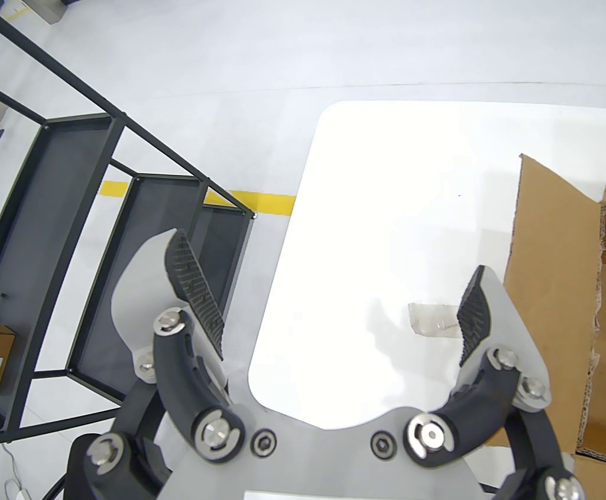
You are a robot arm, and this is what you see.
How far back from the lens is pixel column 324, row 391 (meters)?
0.433 meters

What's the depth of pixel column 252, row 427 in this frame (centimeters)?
6.3 centimeters

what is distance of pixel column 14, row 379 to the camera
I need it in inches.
23.9 inches

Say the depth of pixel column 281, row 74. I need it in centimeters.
151.1 centimeters

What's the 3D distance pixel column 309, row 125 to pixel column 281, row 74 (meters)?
0.410 meters

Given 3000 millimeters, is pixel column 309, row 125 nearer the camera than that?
Yep

